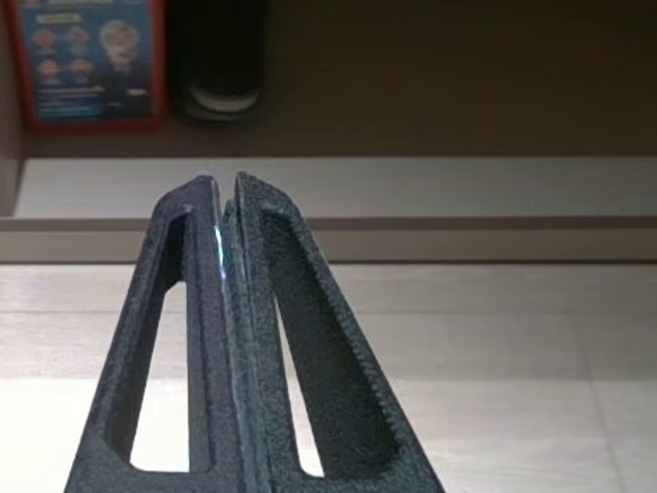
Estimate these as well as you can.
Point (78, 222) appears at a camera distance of 817 mm.
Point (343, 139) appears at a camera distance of 908 mm.
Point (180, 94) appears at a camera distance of 855 mm.
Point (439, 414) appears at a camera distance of 834 mm.
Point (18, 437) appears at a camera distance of 760 mm.
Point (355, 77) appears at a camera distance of 960 mm.
